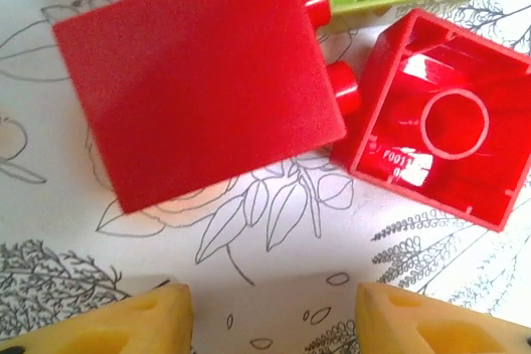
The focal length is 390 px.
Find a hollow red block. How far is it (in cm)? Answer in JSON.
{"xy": [455, 132], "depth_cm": 7.7}
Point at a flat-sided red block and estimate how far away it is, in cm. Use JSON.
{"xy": [198, 81], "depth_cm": 6.0}
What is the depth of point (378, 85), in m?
0.072
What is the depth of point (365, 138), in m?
0.070
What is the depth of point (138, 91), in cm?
6.0
